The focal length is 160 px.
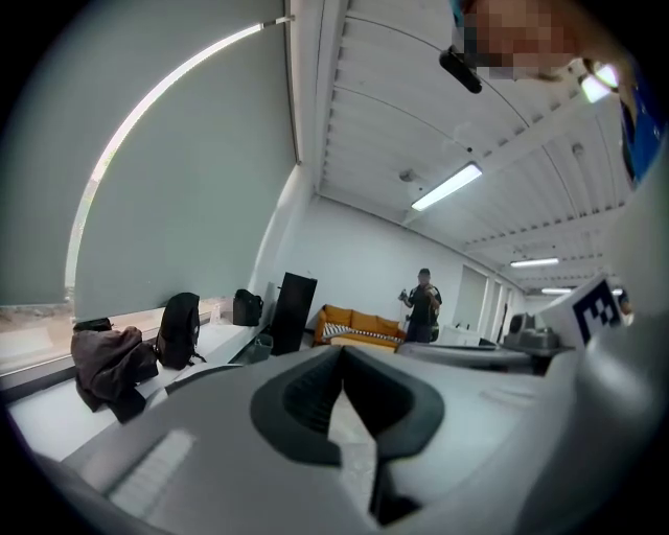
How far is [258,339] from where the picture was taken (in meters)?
1.528

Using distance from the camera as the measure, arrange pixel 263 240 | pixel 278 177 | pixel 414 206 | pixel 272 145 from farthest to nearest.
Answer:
pixel 414 206 → pixel 263 240 → pixel 278 177 → pixel 272 145

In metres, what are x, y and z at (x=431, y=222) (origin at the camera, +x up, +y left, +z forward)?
(0.998, -1.988, 3.088)

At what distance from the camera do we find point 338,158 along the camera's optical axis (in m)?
2.132

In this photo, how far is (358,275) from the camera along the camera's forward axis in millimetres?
3039

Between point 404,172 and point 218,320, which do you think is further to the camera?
point 404,172

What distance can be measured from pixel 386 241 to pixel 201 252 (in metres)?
3.065

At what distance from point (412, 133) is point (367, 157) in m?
0.739

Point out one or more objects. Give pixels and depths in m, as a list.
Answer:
- black cabinet (294, 312): 1.784 m
- orange sofa (361, 325): 2.723 m

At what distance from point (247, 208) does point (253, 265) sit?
762mm

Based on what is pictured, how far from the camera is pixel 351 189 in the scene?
9.462 ft

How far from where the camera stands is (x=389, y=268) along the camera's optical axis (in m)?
3.166

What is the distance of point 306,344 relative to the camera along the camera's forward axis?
2.313 meters

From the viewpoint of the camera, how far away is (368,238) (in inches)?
123.80

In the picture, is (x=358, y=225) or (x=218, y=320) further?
(x=358, y=225)

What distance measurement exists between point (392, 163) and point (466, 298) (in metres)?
3.918

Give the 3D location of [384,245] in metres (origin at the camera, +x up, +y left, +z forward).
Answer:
(0.473, -0.921, 3.192)

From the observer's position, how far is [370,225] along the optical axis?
10.444ft
